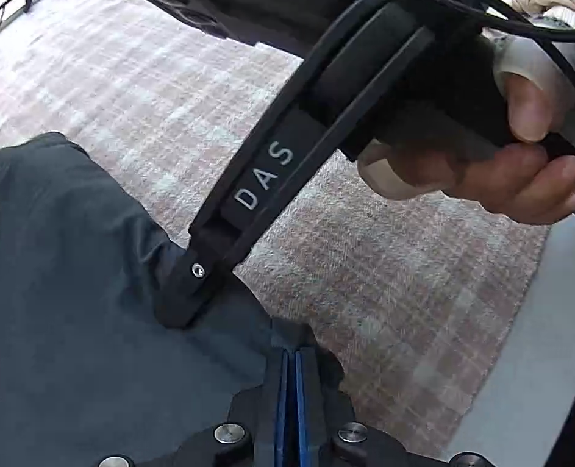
> i need the depth for the pink plaid sheet located at <396, 286>
9.1 in
> What's the depth to pixel <275, 252>?
9.5 in
> the depth at pixel <515, 352>?
8.3 in
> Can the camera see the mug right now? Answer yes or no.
no
